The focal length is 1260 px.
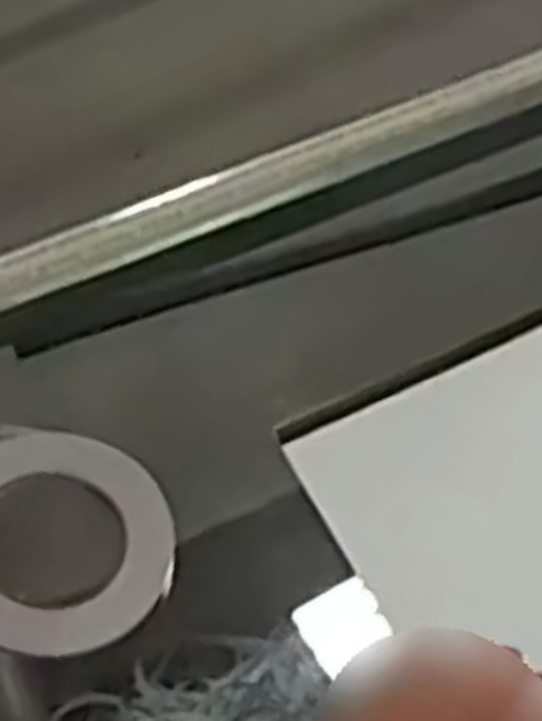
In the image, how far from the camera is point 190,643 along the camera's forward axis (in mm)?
1094

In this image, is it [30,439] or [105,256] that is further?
[105,256]

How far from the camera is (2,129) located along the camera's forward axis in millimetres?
1747

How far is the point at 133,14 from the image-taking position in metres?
1.766

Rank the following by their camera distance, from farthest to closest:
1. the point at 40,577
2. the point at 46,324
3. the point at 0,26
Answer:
the point at 0,26
the point at 46,324
the point at 40,577

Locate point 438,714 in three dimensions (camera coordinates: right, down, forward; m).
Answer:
(0.086, 0.182, 0.642)

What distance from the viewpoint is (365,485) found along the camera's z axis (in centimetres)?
70.0

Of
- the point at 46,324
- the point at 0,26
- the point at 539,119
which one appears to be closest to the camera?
the point at 46,324

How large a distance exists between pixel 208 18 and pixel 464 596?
1283 millimetres

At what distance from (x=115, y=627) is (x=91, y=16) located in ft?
4.165

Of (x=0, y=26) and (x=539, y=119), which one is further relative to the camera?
(x=0, y=26)

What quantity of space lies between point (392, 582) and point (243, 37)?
1261 millimetres

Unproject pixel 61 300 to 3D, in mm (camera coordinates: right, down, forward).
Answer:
(-124, -35, 744)

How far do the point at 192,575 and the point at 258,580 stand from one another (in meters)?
0.059

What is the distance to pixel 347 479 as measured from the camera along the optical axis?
27.57 inches

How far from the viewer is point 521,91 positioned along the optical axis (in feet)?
2.756

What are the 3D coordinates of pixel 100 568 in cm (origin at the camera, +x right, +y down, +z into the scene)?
(-8.9, 10.8, 64.7)

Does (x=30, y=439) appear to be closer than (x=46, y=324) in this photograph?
Yes

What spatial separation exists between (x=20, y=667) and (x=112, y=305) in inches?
13.14

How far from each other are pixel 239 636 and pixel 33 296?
47.0cm

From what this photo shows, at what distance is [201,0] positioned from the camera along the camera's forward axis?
1.807m

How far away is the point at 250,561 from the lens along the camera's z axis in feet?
3.627

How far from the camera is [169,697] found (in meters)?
1.074
